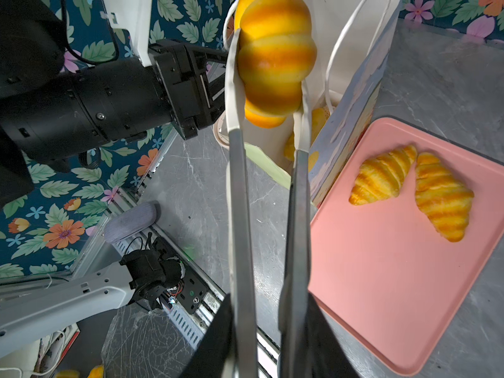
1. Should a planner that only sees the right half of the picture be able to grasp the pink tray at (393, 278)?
Yes
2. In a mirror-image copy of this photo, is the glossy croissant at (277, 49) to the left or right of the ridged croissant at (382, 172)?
Right
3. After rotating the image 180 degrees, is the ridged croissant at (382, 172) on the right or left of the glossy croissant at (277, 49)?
Left
